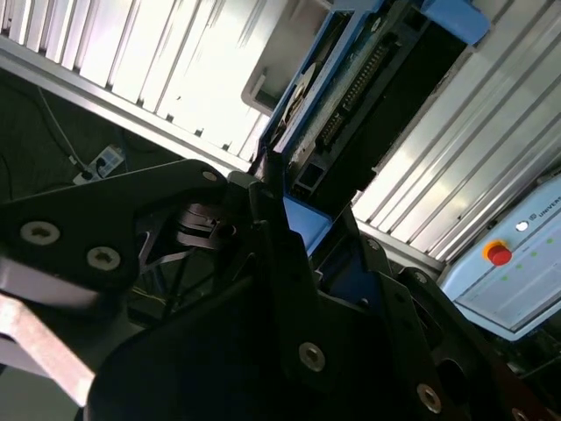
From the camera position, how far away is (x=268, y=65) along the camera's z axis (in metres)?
0.409

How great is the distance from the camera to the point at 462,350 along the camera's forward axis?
0.097m

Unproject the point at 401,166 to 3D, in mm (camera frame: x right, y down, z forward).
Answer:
(171, -60, 485)

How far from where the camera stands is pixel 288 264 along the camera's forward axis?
84mm

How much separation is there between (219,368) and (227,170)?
434 millimetres

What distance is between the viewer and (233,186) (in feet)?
0.377

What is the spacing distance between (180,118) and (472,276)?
0.489 m

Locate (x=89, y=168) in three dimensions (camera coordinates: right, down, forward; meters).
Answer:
(-0.732, -0.155, 1.338)

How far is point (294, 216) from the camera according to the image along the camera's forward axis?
0.413 ft

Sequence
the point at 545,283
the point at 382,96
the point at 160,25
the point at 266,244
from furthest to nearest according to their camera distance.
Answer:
the point at 545,283 > the point at 160,25 > the point at 382,96 > the point at 266,244

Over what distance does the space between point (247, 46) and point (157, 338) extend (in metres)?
0.405

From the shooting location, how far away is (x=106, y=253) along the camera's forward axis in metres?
0.068

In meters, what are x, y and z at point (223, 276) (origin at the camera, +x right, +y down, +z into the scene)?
(-0.016, 0.019, 0.100)

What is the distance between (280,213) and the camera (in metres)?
0.107

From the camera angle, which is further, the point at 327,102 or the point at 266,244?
the point at 327,102

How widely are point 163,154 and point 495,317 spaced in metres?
1.171

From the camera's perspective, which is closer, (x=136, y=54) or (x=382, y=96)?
(x=382, y=96)

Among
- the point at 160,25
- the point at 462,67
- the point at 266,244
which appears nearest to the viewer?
the point at 266,244

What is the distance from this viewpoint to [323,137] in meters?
0.125

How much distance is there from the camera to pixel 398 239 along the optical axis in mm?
547

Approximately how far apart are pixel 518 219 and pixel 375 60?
48.5 centimetres

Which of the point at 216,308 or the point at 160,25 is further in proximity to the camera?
the point at 160,25

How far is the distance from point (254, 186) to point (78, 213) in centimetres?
5.5
